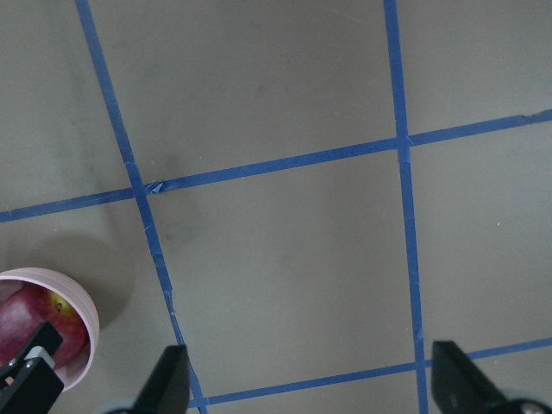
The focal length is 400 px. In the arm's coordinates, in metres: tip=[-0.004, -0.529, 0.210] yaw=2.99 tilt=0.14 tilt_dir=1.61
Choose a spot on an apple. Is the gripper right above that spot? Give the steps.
Apple: at (33, 305)
Where the gripper would land: (285, 216)
Offset right in the picture: about -0.214 m
Offset up in the picture: about -0.057 m
Picture right, in the arm's axes = (cos(yaw), sin(yaw)) = (cos(2.99), sin(2.99)) = (-0.989, 0.151)
Picture up, in the arm's axes = (-sin(yaw), cos(yaw)) = (-0.151, -0.989)
Move = offset right * picture right + offset up * picture up = -0.214 * (-0.989, 0.151) + (-0.057) * (-0.151, -0.989) = (0.220, 0.024) m
Goal = tip + move = (-0.004, -0.529) + (0.220, 0.024) = (0.216, -0.505) m
Distance to move = sqrt(0.220^2 + 0.024^2) = 0.221 m
Lined up (within 0.02 m)? 0.221 >= 0.02, so no
